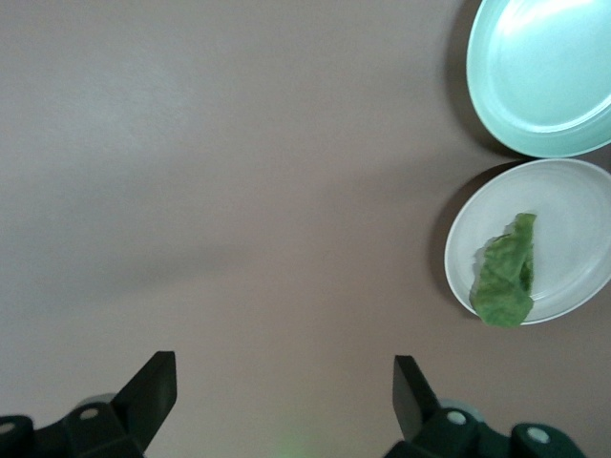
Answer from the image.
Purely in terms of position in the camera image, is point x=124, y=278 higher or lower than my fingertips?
higher
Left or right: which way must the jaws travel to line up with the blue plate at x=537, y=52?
right
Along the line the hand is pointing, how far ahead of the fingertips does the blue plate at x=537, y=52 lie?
20.0 cm
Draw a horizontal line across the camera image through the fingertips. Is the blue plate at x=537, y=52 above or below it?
above
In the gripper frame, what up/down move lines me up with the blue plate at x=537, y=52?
up: 21.5 cm
